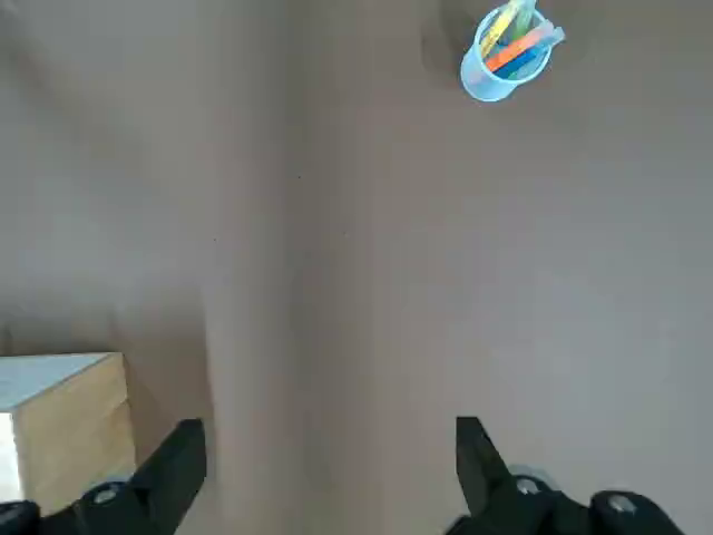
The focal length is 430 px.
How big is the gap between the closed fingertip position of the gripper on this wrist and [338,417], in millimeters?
539

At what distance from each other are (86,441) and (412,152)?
0.592 m

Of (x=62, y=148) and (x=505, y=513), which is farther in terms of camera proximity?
(x=62, y=148)

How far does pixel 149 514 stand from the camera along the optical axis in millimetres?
104

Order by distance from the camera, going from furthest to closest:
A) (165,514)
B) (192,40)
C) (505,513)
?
(192,40) > (165,514) > (505,513)

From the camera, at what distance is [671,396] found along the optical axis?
64.8cm

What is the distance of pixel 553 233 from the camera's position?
622 mm

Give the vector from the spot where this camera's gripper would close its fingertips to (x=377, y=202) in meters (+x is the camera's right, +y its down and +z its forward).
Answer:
(0.036, -0.151, 0.467)

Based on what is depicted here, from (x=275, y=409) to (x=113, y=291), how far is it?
0.306 meters

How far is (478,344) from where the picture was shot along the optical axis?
0.646 m

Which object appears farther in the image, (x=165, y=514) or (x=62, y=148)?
(x=62, y=148)

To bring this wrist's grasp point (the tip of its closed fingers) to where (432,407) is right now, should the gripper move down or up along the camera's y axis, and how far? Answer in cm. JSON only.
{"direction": "down", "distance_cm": 15.7}

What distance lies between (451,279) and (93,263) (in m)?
0.537

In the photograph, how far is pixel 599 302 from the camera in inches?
24.92

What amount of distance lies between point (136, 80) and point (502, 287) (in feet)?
1.987

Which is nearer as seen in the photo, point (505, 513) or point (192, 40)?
point (505, 513)

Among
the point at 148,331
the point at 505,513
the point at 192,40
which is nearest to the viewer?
the point at 505,513

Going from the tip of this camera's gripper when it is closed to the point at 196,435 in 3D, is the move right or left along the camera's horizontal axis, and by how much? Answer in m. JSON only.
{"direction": "left", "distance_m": 0.041}

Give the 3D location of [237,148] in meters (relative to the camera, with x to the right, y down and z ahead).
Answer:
(-0.172, -0.173, 0.618)

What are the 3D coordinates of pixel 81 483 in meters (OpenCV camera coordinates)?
(-0.357, 0.276, 0.553)

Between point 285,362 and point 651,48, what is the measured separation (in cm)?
68.2

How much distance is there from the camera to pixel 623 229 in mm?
619

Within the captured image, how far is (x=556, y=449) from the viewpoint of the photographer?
2.175ft

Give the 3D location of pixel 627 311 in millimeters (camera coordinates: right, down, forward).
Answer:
(399, 62, 633)

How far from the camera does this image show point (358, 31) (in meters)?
0.594

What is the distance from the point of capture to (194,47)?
0.602 m

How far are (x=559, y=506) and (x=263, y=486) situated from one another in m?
0.687
